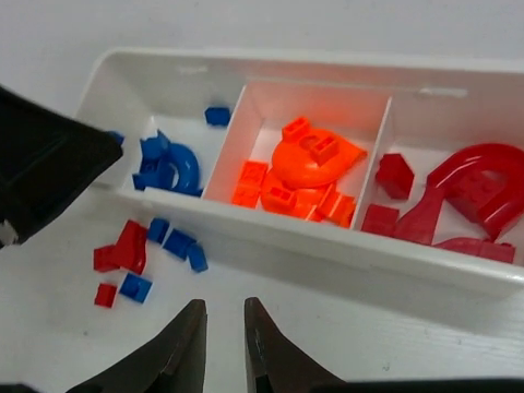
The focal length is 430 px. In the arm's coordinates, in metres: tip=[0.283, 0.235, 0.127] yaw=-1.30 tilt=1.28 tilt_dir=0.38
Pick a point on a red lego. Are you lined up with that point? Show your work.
Red lego: at (394, 177)
Spot straight below the gripper: (300, 352)
Error right in the picture ≈ 0.064 m
Error up in the picture ≈ 0.083 m
Picture right, in the arm's axes = (cos(yaw), sin(yaw)) = (cos(-1.30), sin(-1.30)) = (0.267, -0.964)
Picture up, in the arm's axes = (-sin(yaw), cos(yaw)) = (0.964, 0.267)
Move = error right · picture right + error up · picture up = 0.064 · (0.267, -0.964) + 0.083 · (0.964, 0.267) = (0.097, -0.040) m
Target = tip + move = (0.283, 0.235) + (0.097, -0.040) = (0.380, 0.195) m
Length of the move = √(0.097² + (-0.040)²) = 0.105 m
Lined up (within 0.02 m)? 0.105 ≥ 0.02, so no
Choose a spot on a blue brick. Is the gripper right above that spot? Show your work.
Blue brick: at (158, 227)
Spot straight below the gripper: (300, 352)
Error right in the picture ≈ -0.090 m
Error up in the picture ≈ 0.088 m
Picture right, in the arm's axes = (cos(yaw), sin(yaw)) = (cos(-1.30), sin(-1.30)) = (0.267, -0.964)
Picture up, in the arm's axes = (-sin(yaw), cos(yaw)) = (0.964, 0.267)
Move = error right · picture right + error up · picture up = -0.090 · (0.267, -0.964) + 0.088 · (0.964, 0.267) = (0.061, 0.110) m
Target = tip + move = (0.283, 0.235) + (0.061, 0.110) = (0.344, 0.345) m
Length of the move = √(0.061² + 0.110²) = 0.126 m
Lined up (within 0.02 m)? 0.126 ≥ 0.02, so no
